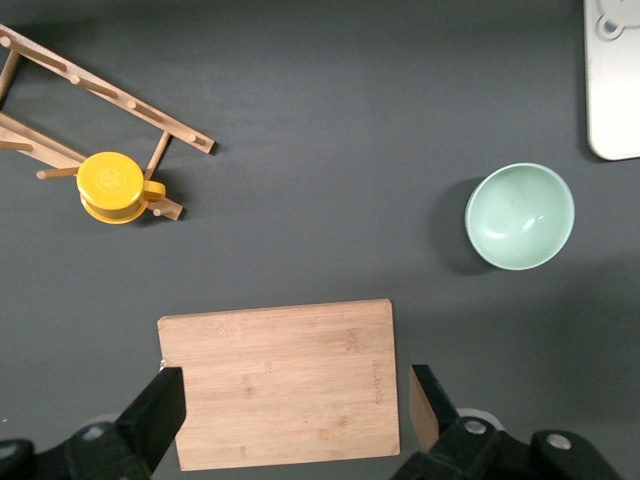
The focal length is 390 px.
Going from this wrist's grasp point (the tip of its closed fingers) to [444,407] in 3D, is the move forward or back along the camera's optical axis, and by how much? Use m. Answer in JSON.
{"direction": "back", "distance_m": 0.048}

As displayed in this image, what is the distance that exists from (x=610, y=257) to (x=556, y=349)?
15.2 cm

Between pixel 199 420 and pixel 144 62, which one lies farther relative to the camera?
pixel 199 420

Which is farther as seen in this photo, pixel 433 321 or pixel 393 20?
pixel 433 321

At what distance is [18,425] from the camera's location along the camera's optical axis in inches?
22.85

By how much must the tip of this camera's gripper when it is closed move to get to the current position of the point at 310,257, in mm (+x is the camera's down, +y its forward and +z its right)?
(-44, 382, -8)

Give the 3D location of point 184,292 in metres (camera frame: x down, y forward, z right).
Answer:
(0.069, 0.553, -0.198)

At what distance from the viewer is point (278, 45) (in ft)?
1.666

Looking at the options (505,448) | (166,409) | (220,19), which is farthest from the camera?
(220,19)

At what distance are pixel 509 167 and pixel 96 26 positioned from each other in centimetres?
56.2

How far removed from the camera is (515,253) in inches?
20.36

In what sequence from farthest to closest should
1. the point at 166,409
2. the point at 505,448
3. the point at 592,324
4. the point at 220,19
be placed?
the point at 592,324 > the point at 220,19 > the point at 166,409 > the point at 505,448

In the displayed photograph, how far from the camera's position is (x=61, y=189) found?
1.750ft

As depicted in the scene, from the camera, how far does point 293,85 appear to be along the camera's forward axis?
0.514 meters

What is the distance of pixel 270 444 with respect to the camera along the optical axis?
574 mm

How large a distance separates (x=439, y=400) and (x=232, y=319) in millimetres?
460

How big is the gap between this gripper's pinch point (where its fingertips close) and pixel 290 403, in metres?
0.437

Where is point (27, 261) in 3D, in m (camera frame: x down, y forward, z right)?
(0.025, 0.547, -0.421)

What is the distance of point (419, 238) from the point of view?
0.542 metres

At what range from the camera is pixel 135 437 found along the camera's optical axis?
114 millimetres

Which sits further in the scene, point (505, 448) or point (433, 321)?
point (433, 321)

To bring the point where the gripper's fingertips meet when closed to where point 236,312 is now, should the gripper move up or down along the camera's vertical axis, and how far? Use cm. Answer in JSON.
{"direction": "down", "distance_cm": 3.4}

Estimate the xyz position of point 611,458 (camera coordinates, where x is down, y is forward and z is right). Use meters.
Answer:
(0.327, 0.589, 0.440)

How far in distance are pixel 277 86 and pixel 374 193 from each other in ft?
0.634

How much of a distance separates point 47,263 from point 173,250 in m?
0.183

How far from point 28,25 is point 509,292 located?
0.743 meters

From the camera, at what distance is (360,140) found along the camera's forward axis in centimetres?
52.4
